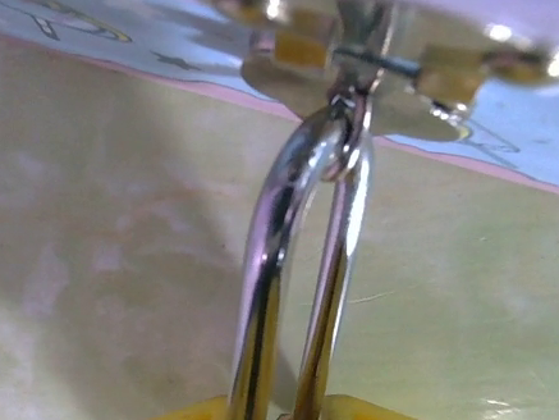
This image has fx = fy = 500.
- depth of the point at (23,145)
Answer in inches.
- 4.0 in
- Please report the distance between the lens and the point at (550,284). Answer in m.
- 0.089 m
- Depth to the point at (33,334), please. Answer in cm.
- 10.1 cm
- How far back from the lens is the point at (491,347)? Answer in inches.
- 3.6 in
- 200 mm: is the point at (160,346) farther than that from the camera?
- no
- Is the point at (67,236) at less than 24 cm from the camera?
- yes
